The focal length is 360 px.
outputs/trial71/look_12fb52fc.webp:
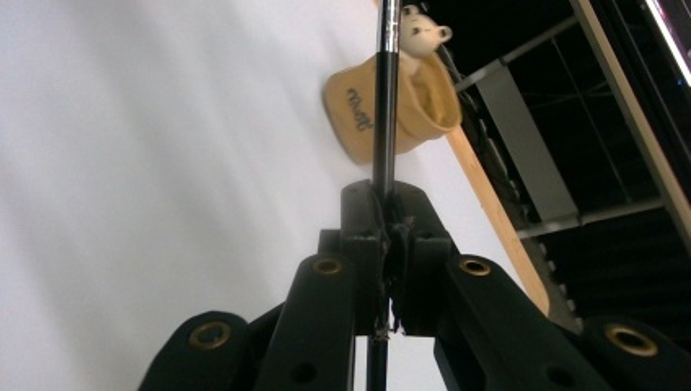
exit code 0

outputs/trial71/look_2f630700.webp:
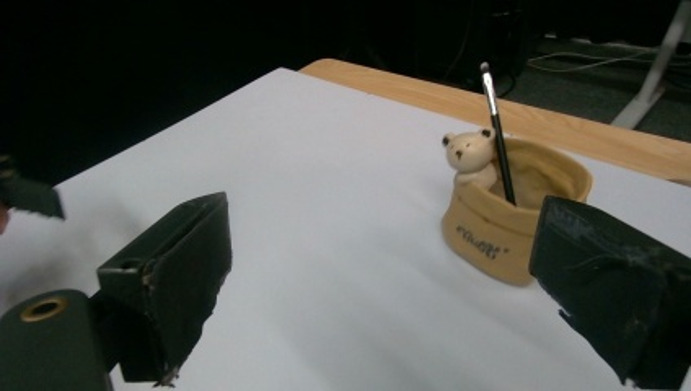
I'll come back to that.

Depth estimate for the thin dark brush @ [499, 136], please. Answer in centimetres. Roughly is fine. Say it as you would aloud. Twenty-two centimetres
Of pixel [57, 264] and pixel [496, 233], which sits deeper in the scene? Pixel [57, 264]
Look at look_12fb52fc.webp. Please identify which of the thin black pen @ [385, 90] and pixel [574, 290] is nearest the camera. The thin black pen @ [385, 90]
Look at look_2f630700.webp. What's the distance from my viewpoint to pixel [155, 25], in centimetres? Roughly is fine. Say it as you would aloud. Eighty-nine centimetres
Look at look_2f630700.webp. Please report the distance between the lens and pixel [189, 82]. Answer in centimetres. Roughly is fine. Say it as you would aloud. One hundred two centimetres
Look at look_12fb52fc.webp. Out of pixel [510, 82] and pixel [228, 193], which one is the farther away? Pixel [510, 82]
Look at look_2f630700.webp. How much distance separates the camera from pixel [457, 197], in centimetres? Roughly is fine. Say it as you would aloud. Twenty-four centimetres
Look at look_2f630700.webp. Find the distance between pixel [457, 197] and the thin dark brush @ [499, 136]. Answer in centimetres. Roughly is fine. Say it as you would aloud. Five centimetres
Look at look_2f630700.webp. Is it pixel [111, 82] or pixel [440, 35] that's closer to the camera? Pixel [111, 82]
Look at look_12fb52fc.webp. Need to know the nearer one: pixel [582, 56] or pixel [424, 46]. Pixel [424, 46]
